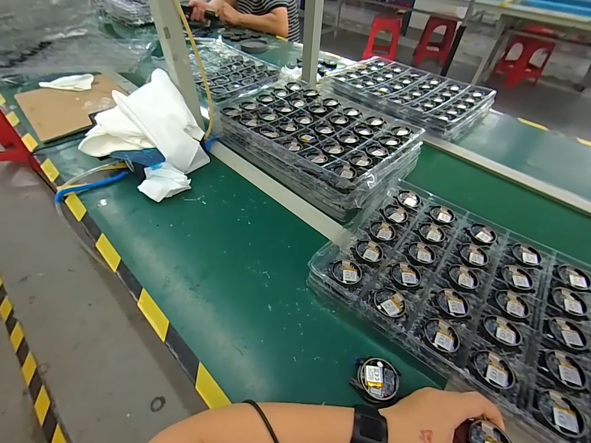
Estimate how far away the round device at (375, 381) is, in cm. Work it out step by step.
Edges: (350, 380), (396, 395)
True span ~ 6.0 cm
Span in the image = sqrt((396 - 350)**2 + (395 - 380)**2) = 48 px
Focal length ~ 280 px
Distance = focal length * true span / span in the image = 280 * 6.0 / 48 = 35.0 cm
